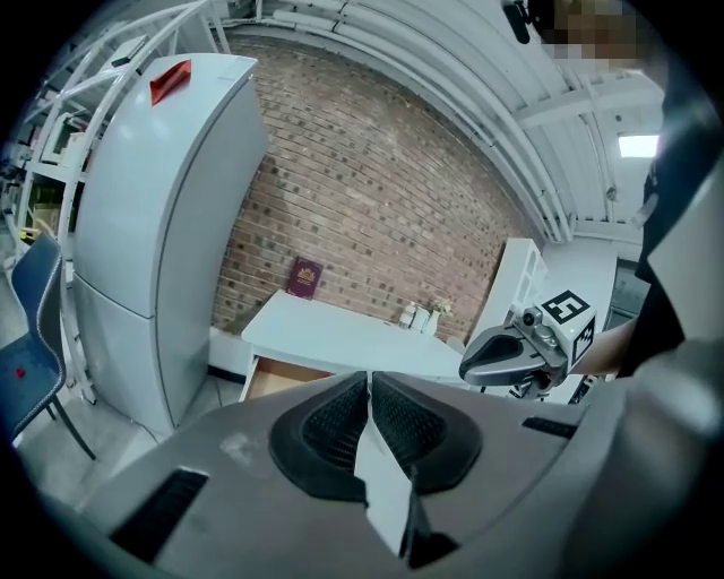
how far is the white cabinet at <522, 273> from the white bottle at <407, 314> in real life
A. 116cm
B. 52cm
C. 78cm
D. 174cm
A
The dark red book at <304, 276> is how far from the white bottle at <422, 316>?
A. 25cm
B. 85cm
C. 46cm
B
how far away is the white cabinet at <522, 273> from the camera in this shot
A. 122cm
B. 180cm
A
